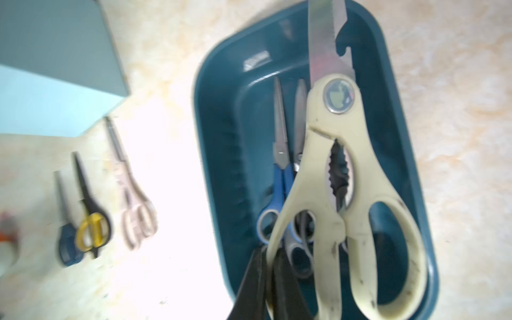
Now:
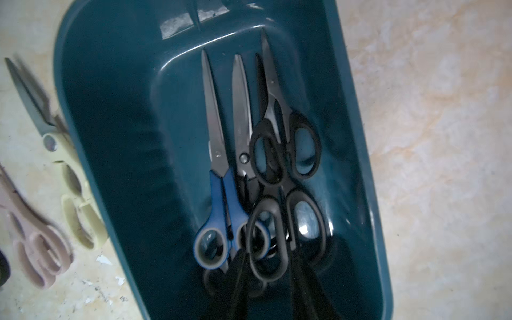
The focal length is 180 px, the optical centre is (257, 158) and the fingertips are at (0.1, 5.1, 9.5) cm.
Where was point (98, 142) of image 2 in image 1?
[207, 134]
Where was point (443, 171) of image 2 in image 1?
[494, 180]
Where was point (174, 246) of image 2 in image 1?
[241, 222]
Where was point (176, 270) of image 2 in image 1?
[241, 242]
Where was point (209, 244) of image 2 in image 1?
[268, 225]
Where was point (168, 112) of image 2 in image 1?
[245, 120]
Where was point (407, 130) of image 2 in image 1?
[452, 140]
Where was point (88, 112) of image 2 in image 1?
[204, 113]
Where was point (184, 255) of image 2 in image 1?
[246, 232]
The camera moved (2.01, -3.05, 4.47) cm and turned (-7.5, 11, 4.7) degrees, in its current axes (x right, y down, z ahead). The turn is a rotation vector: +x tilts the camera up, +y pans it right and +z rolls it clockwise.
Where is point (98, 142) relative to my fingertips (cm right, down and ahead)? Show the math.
In image 1: (207, 134)
Lens distortion: small
With the camera's turn undone = (207, 134) rotated by (7.5, -11, -4.7) degrees = (162, 113)
Disparity in x = 162 - 98 = 64 px
Pixels from centre = 162 - 257 = -95 px
Depth = (focal length × move right - pixels from centre × move ahead) / disparity = (180 × 2.01 - (-95) × 4.47) / 64 = (361.8 - (-424.65)) / 64 = 786.45 / 64 = 12.3 cm
Right of the camera ≈ -11.0 cm
Down from the camera ≈ -1.0 cm
Offset = (right, down, depth) - fingertips = (-11.0, -1.0, 12.3) - (0.1, 5.1, 9.5) = (-11.1, -6.1, 2.8) cm
Would closing now pinch that exact spot? no
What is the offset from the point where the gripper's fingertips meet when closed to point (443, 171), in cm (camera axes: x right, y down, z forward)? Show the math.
In image 1: (494, 180)
Lens distortion: small
With the camera's turn undone = (494, 180) rotated by (7.5, -11, -4.7) degrees = (418, 140)
Disparity in y = 140 - 171 = -31 px
Pixels from centre = 140 - 158 = -18 px
Depth = (focal length × move down - pixels from centre × move ahead) / disparity = (180 × (-3.05) - (-18) × 4.47) / (-31) = (-549 - (-80.46)) / (-31) = -468.54 / (-31) = 15.1 cm
Right of the camera = (x - centre x) × depth / focal length = (443 - 257) × 15.1 / 180 = 15.6 cm
Down from the camera = (y - centre y) × depth / focal length = (171 - 158) × 15.1 / 180 = 1.1 cm
Offset = (right, down, depth) - fingertips = (15.6, 1.1, 15.1) - (0.1, 5.1, 9.5) = (15.5, -4.0, 5.6) cm
Would closing now pinch that exact spot? no
